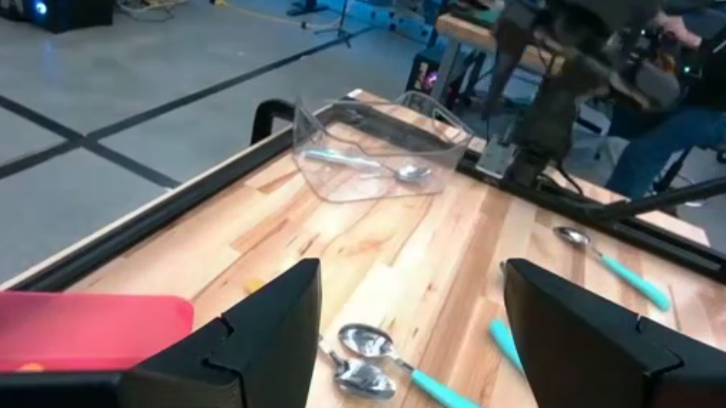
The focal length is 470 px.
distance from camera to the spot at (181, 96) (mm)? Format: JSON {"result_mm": 2588}
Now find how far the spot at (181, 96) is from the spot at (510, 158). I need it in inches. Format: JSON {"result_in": 86.7}
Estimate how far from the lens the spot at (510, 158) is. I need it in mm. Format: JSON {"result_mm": 882}
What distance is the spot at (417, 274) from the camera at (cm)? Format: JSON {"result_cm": 57.9}
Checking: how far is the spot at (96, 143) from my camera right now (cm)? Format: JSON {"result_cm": 205.0}
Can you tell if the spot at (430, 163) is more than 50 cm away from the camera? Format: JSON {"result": true}
